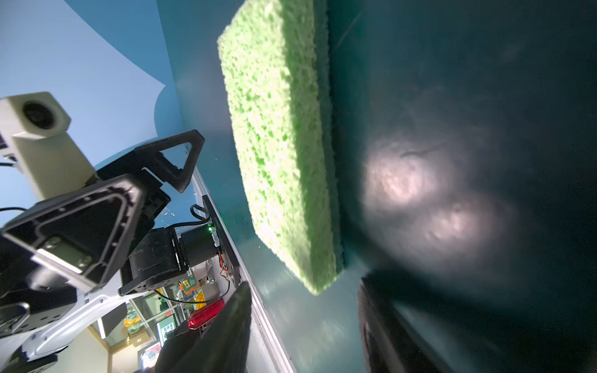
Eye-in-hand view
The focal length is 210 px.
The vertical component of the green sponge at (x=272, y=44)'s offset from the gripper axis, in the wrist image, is 3.6 in up.
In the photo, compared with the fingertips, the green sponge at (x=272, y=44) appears higher.
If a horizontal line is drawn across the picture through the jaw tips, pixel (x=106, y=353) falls below it.
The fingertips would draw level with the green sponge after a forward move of 0.9 in.
